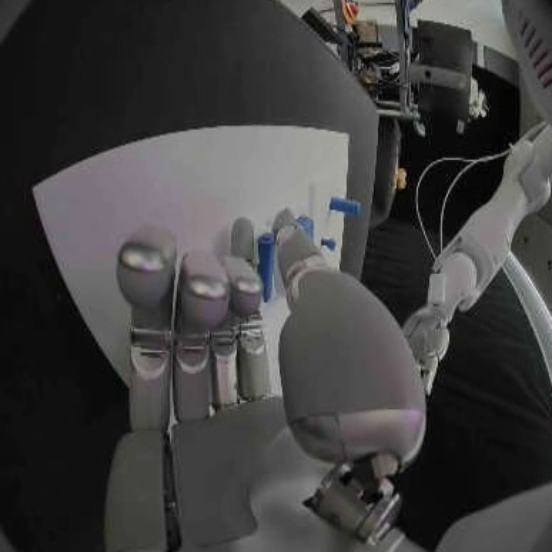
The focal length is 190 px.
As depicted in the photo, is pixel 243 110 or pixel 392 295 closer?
pixel 243 110

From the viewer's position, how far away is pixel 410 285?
4.706ft

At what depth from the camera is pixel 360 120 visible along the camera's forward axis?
35.9 cm

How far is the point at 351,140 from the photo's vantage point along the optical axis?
0.327m

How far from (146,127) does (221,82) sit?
5.8 centimetres

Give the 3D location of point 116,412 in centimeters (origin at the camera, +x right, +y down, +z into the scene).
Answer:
(-11.1, 7.6, 9.0)

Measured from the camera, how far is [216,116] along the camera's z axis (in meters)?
0.106

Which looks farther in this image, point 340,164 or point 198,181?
point 340,164

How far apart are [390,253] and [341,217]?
188.6 cm

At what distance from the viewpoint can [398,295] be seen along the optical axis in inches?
53.66

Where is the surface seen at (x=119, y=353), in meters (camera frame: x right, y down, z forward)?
(-0.094, 0.036, 0.087)

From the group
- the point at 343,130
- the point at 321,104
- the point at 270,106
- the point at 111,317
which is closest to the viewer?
the point at 111,317

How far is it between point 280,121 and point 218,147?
0.074m

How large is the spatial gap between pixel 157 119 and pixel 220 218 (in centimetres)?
6.7

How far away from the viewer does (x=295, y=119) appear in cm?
17.3

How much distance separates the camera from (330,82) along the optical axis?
21.5 centimetres

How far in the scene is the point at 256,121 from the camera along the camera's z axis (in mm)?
134

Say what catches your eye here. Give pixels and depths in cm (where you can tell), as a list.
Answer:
- small blue peg (267,267)
- board (117,196): 7.2 cm
